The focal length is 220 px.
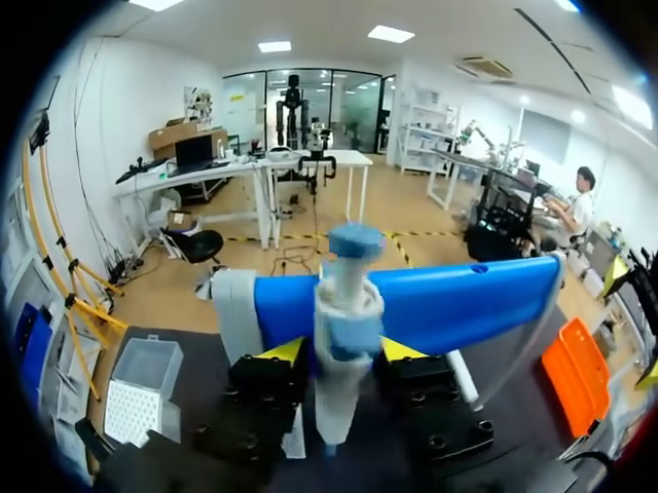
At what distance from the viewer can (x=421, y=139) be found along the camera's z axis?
3.732 m

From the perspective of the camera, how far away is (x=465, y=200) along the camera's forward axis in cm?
322.0

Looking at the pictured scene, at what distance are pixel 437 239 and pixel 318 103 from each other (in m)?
4.465

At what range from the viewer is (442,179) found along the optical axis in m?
4.025

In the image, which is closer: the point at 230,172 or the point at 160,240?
the point at 230,172

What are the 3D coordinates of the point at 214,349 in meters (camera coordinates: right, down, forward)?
(-0.222, 0.166, 0.317)

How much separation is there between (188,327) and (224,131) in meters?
2.995

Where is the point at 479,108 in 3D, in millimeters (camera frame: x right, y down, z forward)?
(3269, -3459, 3399)

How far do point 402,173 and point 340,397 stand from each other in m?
4.441

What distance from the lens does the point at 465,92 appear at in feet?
10.458

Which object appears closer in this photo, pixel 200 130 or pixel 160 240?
pixel 160 240

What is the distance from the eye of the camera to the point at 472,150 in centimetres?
362.9

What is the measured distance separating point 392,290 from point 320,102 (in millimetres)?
5678

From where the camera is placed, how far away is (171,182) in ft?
3.980

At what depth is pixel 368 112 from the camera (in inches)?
181.73

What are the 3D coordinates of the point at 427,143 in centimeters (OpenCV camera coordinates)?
(180.5, -233.0, 378.8)

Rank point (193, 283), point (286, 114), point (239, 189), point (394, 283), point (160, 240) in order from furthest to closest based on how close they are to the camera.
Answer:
point (239, 189), point (286, 114), point (160, 240), point (193, 283), point (394, 283)

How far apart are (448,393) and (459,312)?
6.9 centimetres

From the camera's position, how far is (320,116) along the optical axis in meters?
4.562

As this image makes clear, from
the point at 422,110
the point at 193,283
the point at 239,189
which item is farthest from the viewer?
the point at 422,110

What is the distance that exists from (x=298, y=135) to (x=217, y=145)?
54.57 inches

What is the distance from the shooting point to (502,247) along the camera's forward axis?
1223 mm

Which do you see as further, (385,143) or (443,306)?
(385,143)
